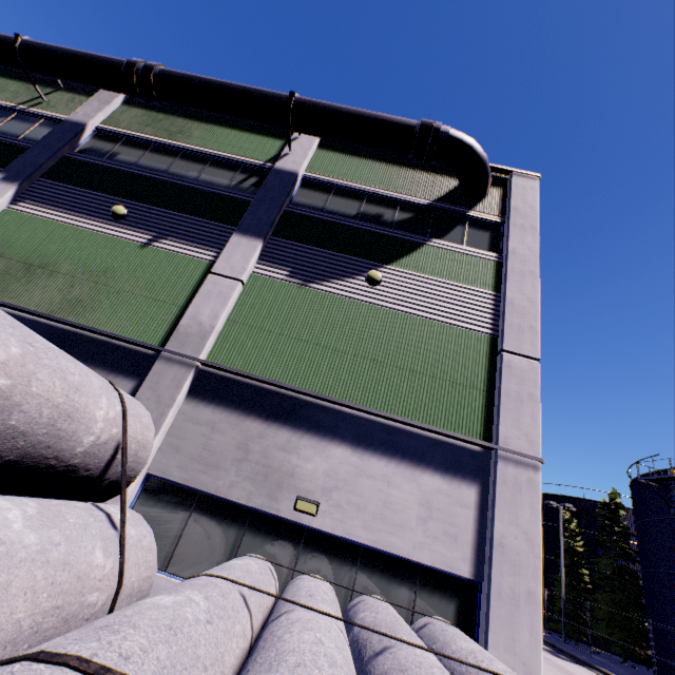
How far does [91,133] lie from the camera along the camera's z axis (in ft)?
40.5

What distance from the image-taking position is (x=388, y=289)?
955cm

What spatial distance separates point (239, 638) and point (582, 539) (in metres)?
43.2

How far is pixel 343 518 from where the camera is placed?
22.2 ft

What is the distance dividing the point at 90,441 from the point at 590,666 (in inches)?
1126

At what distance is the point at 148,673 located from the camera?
1.68 m

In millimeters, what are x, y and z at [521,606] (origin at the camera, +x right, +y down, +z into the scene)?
(3304, 4837, 6059)

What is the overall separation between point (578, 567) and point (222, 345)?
131 feet

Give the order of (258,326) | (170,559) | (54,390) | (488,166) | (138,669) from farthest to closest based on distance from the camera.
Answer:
1. (488,166)
2. (258,326)
3. (170,559)
4. (54,390)
5. (138,669)

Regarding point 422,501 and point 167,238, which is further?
point 167,238

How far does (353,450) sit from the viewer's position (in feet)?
24.3

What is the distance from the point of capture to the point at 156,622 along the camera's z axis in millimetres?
2111

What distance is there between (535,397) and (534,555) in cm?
329

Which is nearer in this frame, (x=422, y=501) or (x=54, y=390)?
(x=54, y=390)

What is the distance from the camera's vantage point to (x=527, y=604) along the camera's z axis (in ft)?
19.9

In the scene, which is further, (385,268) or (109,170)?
(109,170)

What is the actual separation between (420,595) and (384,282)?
285 inches

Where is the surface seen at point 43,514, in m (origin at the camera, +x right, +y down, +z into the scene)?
(-3.26, 1.96, 3.75)

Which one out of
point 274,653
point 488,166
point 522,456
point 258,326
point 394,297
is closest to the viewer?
point 274,653

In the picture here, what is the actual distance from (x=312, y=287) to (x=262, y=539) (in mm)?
6120

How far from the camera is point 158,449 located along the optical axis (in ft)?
23.7

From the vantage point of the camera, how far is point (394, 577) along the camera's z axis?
6453 mm

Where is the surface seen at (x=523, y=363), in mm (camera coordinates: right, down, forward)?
(4632, 643, 8398)
